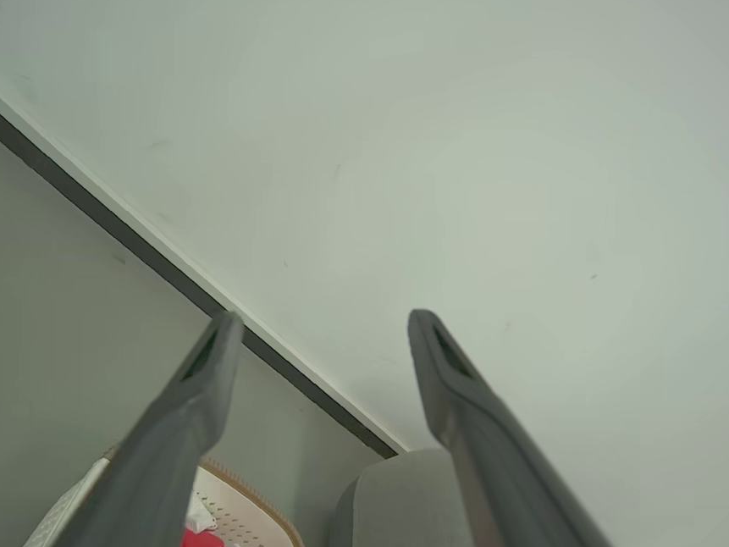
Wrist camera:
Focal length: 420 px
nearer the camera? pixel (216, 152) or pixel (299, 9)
Pixel (299, 9)
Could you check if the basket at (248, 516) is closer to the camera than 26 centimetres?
No
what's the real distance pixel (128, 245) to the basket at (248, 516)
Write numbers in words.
Forty-nine centimetres
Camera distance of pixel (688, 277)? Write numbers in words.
Seventy-five centimetres
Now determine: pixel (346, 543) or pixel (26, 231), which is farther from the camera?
Pixel (346, 543)
